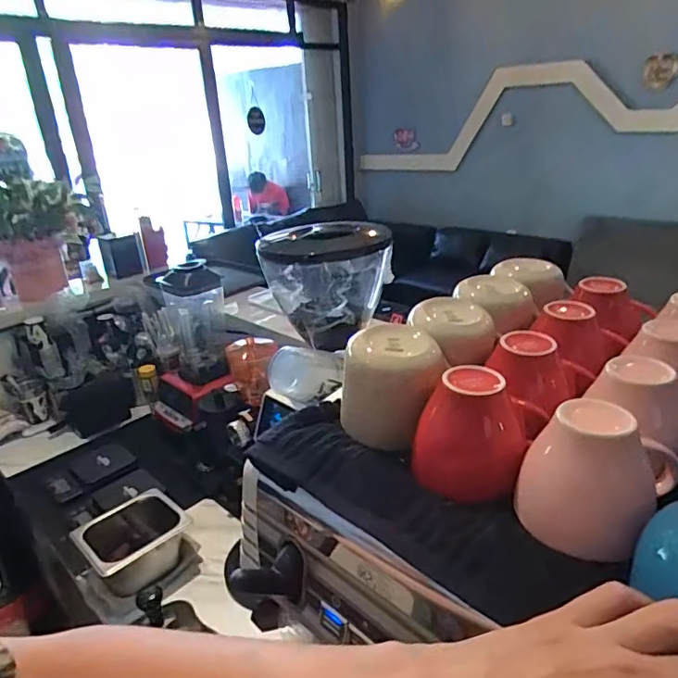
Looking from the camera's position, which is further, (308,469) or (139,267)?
(139,267)

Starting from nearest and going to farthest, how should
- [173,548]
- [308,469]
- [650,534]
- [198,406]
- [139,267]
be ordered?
[650,534]
[308,469]
[173,548]
[198,406]
[139,267]

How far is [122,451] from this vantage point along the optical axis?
129.4 centimetres

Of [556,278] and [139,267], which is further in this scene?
[139,267]

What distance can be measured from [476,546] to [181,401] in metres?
1.064

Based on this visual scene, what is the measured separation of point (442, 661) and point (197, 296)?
44.05 inches

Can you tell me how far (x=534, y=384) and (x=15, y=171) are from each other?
1.608 metres

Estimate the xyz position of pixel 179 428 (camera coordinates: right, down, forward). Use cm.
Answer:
(-39.2, 22.0, 127.3)

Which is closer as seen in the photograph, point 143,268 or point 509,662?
point 509,662

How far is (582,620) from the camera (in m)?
0.258

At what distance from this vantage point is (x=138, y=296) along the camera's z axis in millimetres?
1620

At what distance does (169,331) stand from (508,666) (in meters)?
1.329

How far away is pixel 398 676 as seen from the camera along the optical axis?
0.241 meters

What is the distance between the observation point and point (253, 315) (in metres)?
1.437

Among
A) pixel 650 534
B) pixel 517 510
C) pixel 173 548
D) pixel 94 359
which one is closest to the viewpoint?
pixel 650 534

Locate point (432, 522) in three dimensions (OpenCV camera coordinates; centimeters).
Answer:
(6.3, 12.5, 35.3)

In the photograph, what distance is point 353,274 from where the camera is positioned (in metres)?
0.779

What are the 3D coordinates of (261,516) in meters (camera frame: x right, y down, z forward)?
(-0.067, 0.154, 0.450)

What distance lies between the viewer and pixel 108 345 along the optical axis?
1537 millimetres

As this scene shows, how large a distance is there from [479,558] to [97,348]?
4.818 ft

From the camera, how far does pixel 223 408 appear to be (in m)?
1.167

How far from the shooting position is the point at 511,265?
0.599m

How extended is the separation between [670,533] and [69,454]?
1.342 meters
